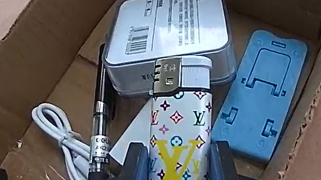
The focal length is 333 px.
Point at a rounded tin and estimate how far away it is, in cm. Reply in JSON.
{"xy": [170, 37], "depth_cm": 17.9}
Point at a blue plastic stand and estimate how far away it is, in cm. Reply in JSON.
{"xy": [260, 96], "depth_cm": 18.6}
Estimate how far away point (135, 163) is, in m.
0.105
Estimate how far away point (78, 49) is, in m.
0.240
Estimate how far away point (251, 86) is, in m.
0.190
